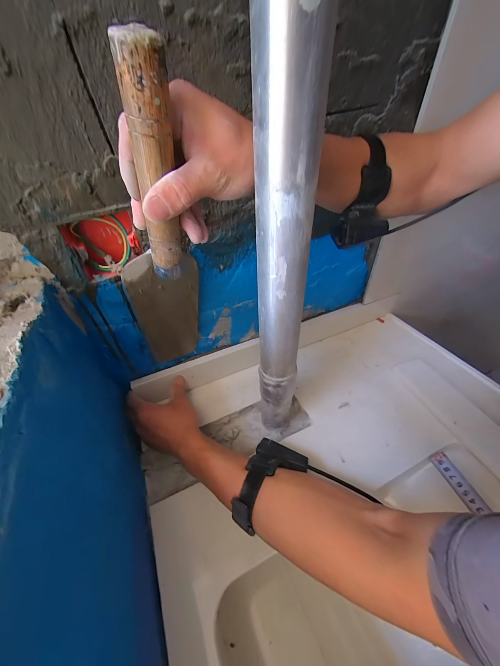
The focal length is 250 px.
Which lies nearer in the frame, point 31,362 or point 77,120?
point 31,362

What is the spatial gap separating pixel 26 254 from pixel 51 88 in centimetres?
15.7

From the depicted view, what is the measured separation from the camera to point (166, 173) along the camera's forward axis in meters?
0.183

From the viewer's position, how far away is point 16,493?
147 millimetres

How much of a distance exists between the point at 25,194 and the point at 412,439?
0.597 metres

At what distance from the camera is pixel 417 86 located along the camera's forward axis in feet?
1.118

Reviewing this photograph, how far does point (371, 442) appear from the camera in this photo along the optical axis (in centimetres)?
40.4

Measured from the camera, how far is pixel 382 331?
23.32 inches

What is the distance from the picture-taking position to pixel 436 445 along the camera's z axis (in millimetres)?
391

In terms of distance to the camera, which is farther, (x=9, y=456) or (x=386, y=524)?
(x=386, y=524)

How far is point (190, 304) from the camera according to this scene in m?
0.383

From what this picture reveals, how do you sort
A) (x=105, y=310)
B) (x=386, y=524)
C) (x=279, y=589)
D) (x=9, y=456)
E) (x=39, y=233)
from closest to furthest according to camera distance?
(x=9, y=456) → (x=386, y=524) → (x=39, y=233) → (x=105, y=310) → (x=279, y=589)

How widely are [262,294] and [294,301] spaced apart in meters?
0.034

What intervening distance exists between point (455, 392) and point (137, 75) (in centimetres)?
58.7

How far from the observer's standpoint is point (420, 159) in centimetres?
29.0

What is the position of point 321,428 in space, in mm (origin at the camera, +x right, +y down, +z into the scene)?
(120, 162, 419)

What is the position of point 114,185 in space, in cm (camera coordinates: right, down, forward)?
(-14.9, -16.2, 27.3)

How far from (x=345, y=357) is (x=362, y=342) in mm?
66

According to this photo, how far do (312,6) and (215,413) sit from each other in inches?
18.07

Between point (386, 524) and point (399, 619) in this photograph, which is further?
point (386, 524)

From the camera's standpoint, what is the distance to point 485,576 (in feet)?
0.472

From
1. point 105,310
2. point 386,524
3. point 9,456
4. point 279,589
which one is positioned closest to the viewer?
point 9,456

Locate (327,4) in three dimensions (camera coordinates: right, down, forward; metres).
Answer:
(0.042, -0.177, 0.134)
